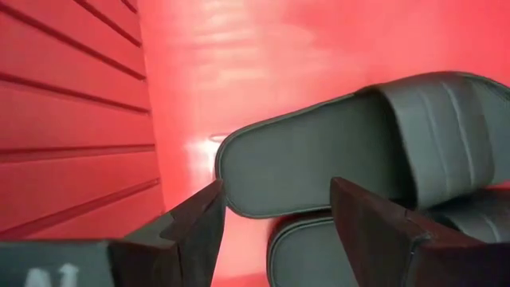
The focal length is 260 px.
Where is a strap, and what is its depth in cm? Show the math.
Position in the image: (433, 100)
Edges: (421, 75), (462, 194)
Size in pixels = sqrt((462 - 421)**2 + (194 - 75)**2) = 126 px
Physical size ~ 8.9 cm
Depth = focal length * physical size / size in pixels = 260 * 8.9 / 126 = 18.4 cm
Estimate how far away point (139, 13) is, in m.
0.238
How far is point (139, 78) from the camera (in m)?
0.224
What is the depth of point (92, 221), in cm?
13.6
